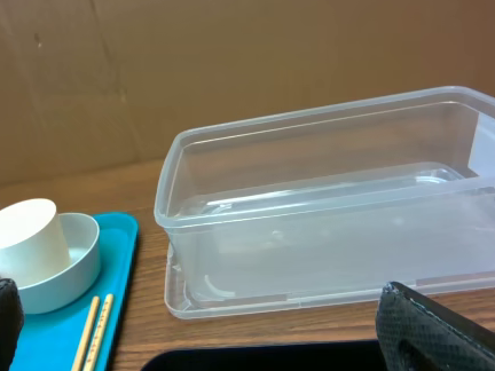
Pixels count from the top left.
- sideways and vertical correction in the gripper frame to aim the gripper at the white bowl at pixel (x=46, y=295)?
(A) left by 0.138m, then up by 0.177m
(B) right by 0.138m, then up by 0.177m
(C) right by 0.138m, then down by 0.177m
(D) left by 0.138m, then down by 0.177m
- D
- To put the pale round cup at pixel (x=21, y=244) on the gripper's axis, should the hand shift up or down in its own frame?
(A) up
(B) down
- B
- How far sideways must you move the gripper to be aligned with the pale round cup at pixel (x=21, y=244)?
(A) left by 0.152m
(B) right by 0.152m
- A
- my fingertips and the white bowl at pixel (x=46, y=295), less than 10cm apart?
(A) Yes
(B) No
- B
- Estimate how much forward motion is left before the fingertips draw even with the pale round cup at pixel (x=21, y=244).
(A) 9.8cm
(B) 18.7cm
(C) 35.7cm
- B
